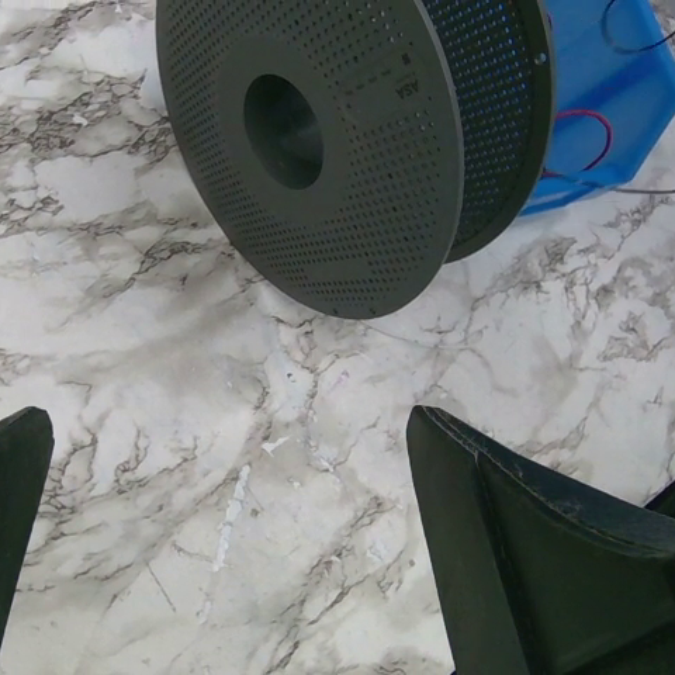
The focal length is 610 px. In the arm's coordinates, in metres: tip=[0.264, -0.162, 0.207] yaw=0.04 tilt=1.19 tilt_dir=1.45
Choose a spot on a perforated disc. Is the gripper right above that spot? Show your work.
Perforated disc: at (307, 83)
Spot straight below the gripper: (112, 476)
Gap right in the image ≈ 0.049 m
Gap up in the image ≈ 0.153 m
Image right, in the arm's axes = (cos(yaw), sin(yaw)) = (cos(0.04), sin(0.04)) = (0.999, 0.040)
Image up, in the arm's axes = (-sin(yaw), cos(yaw)) = (-0.040, 0.999)
Move = gap right × image right + gap up × image up = 0.049 × (0.999, 0.040) + 0.153 × (-0.040, 0.999) = (0.043, 0.155) m
Goal = tip + move = (0.264, -0.162) + (0.043, 0.155) = (0.307, -0.007) m
Distance to move = √(0.043² + 0.155²) = 0.161 m
Lined up (within 0.02 m)? 0.161 ≥ 0.02, so no
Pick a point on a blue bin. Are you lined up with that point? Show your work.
Blue bin: at (618, 87)
Spot straight below the gripper: (112, 476)
Gap right in the image ≈ 0.327 m
Gap up in the image ≈ 0.275 m
Image right, in the arm's axes = (cos(yaw), sin(yaw)) = (cos(0.04), sin(0.04)) = (0.999, 0.040)
Image up, in the arm's axes = (-sin(yaw), cos(yaw)) = (-0.040, 0.999)
Move = gap right × image right + gap up × image up = 0.327 × (0.999, 0.040) + 0.275 × (-0.040, 0.999) = (0.316, 0.288) m
Goal = tip + move = (0.264, -0.162) + (0.316, 0.288) = (0.580, 0.126) m
Distance to move = √(0.316² + 0.288²) = 0.428 m
Lined up (within 0.02 m)? 0.428 ≥ 0.02, so no
